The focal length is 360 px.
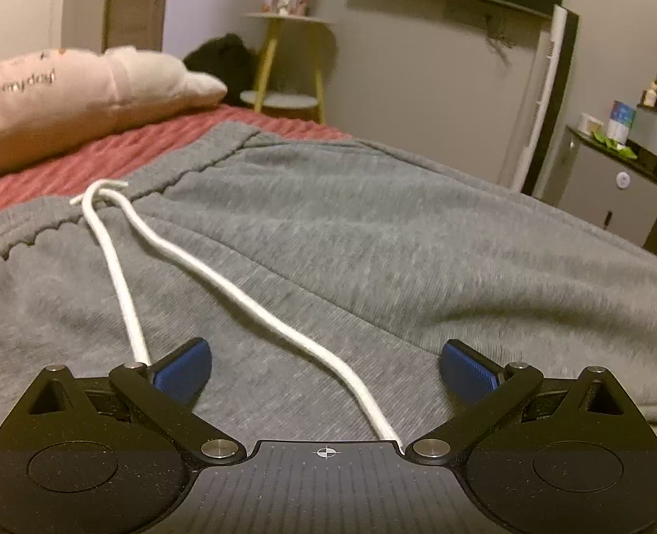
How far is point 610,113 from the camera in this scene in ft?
3.676

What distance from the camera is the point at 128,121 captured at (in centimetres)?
32.5

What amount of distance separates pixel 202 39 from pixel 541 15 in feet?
6.461

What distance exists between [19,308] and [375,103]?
186.1 cm

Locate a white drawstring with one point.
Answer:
[247, 300]

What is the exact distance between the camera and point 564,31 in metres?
0.926

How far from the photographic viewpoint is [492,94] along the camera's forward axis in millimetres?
1440

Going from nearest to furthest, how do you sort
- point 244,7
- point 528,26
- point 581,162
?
point 581,162, point 528,26, point 244,7

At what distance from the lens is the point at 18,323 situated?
11.5 cm

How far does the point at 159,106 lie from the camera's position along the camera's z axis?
346 mm

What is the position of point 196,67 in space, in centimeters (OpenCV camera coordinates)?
(-69.8, -105.5, 161.1)

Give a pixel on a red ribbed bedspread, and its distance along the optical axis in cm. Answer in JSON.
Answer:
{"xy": [84, 161], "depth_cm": 27.0}

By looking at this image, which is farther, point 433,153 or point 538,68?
point 433,153

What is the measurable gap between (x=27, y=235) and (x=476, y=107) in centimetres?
177.9

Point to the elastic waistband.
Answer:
[170,180]

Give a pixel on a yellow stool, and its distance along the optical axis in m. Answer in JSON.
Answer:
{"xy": [265, 68], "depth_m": 1.461}

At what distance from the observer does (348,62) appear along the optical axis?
65.83 inches

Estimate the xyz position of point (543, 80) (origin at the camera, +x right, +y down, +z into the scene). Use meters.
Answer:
(0.882, -0.760, 1.136)

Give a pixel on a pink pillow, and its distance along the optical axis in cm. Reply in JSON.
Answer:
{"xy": [50, 98], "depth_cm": 24.6}

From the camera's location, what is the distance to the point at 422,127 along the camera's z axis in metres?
1.678

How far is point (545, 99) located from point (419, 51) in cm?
68.8
